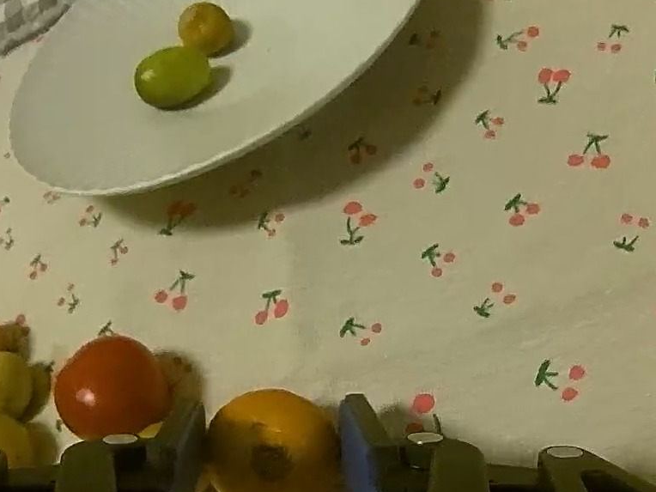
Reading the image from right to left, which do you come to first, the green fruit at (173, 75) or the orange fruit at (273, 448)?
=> the orange fruit
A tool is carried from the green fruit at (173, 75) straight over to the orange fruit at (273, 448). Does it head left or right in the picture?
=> right
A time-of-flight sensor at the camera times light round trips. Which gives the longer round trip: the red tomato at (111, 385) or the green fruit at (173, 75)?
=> the green fruit
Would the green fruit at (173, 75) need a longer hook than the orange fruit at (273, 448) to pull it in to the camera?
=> yes
